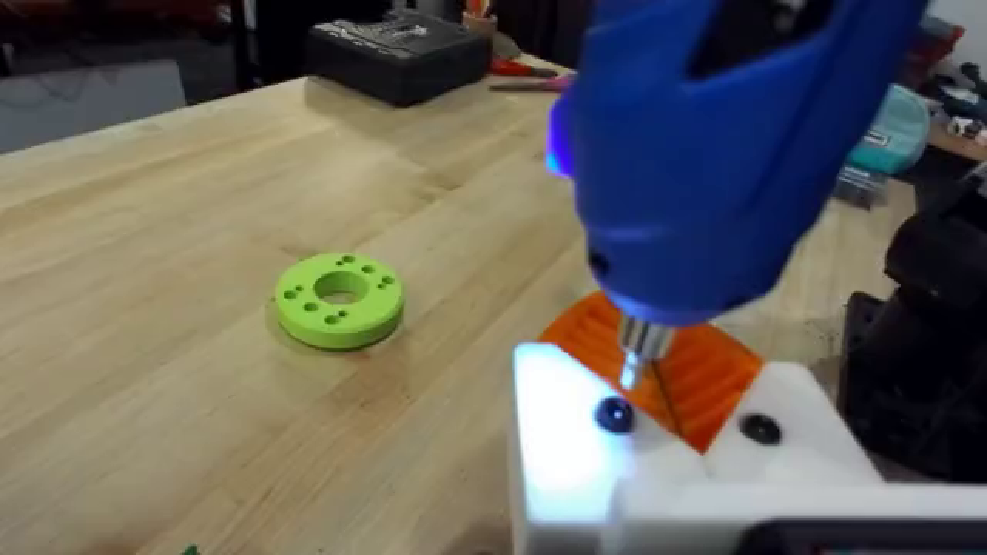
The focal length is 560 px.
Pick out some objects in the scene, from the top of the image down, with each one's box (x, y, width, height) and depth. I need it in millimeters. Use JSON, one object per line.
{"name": "blue electric screwdriver", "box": [549, 0, 378, 388], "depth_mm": 75}
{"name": "black plastic case", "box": [307, 11, 183, 95], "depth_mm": 699}
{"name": "red pliers", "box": [490, 57, 68, 22], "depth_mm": 887}
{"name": "teal container", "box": [847, 85, 83, 89], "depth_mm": 694}
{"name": "green round disc", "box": [275, 253, 129, 97], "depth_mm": 412}

